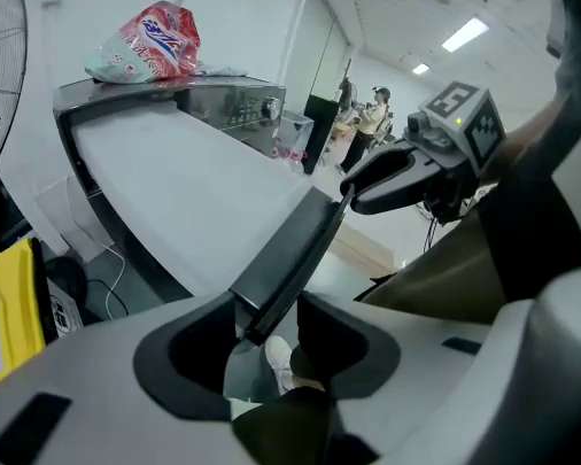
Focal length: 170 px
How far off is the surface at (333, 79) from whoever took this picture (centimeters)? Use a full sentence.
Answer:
The distance from the camera to the surface at (333, 79) is 308.2 cm.
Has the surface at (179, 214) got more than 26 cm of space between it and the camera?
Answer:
no
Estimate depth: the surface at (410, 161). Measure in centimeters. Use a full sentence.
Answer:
In this image, the depth of the surface at (410, 161) is roughly 17.3 cm.
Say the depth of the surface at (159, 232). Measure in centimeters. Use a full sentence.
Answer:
The distance from the camera to the surface at (159, 232) is 10.7 cm.
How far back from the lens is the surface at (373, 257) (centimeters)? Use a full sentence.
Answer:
The photo places the surface at (373, 257) at a depth of 176.7 cm.
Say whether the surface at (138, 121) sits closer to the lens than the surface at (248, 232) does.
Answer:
no
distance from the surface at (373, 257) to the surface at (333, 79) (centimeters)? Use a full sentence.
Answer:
The surface at (373, 257) and the surface at (333, 79) are 393.7 cm apart.
